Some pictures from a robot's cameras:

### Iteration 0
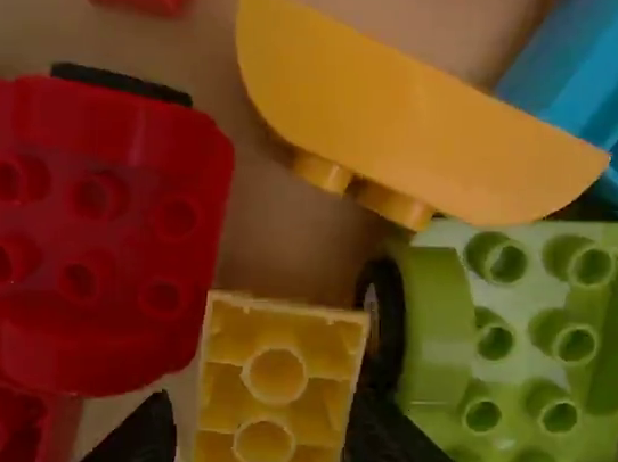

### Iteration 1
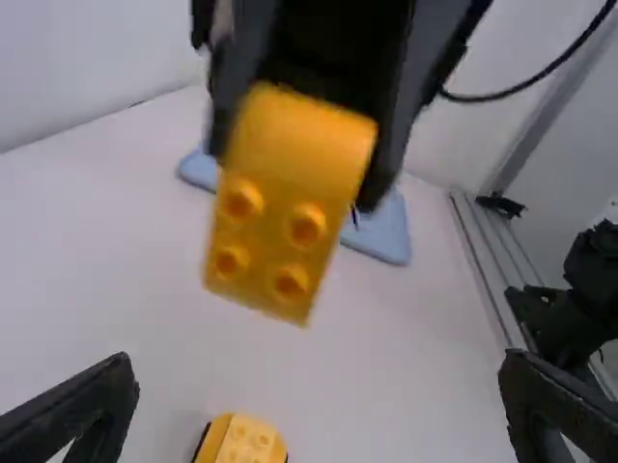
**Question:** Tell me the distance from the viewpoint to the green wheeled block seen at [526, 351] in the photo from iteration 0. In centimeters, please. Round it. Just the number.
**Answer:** 9

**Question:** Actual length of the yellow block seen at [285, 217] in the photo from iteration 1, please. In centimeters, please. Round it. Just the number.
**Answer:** 5

